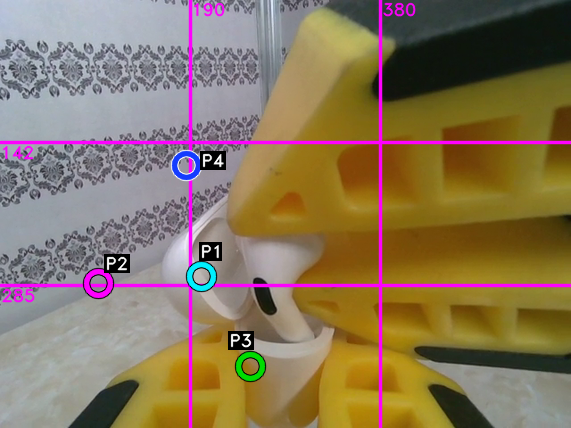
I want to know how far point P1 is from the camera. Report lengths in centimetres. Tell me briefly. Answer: Maybe 6.6 centimetres.
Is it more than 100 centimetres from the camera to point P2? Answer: Nope
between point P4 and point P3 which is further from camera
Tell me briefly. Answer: Point P4, I'd say.
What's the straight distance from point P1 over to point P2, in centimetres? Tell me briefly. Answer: ~59.9 centimetres
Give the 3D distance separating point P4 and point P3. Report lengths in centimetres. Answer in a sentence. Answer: It comes to 64.2 centimetres.
